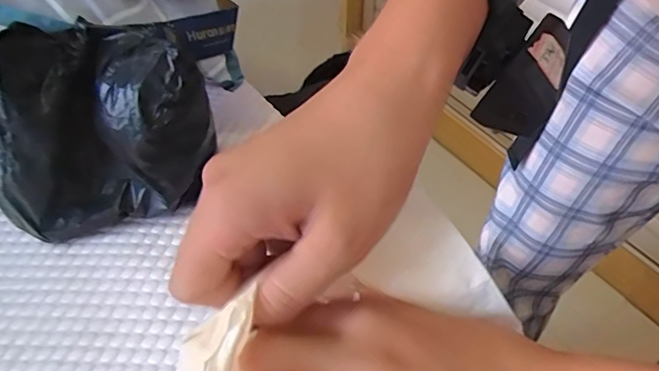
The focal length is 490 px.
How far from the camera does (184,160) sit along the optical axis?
1.889 ft

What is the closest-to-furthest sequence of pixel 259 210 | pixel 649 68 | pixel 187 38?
1. pixel 259 210
2. pixel 649 68
3. pixel 187 38

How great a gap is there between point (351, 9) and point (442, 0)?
1.32 metres

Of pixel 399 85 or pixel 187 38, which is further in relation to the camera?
pixel 187 38

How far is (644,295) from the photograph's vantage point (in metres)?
1.00

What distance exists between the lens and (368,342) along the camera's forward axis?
18.0cm

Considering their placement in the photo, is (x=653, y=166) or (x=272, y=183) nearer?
(x=272, y=183)

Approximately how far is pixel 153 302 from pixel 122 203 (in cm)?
12.5

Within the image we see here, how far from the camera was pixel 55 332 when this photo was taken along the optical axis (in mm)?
531

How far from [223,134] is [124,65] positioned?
21.1 cm

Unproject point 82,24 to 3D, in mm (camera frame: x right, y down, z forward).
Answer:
(-272, -178, 549)

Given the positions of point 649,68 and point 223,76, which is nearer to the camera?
point 649,68

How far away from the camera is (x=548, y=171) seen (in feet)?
1.57

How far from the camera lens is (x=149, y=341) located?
20.35 inches

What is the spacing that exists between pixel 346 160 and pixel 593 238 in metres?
0.44

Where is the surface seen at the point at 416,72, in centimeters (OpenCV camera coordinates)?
(3.2, -4.2, 18.1)

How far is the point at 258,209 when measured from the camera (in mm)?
166

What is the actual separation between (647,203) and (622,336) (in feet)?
2.12

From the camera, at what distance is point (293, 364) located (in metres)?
0.17

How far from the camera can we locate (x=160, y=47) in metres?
0.53

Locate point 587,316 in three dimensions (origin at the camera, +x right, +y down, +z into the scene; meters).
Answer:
(0.544, 0.277, 1.028)

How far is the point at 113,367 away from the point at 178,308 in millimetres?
82

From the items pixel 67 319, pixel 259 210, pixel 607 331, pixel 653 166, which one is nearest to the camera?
pixel 259 210
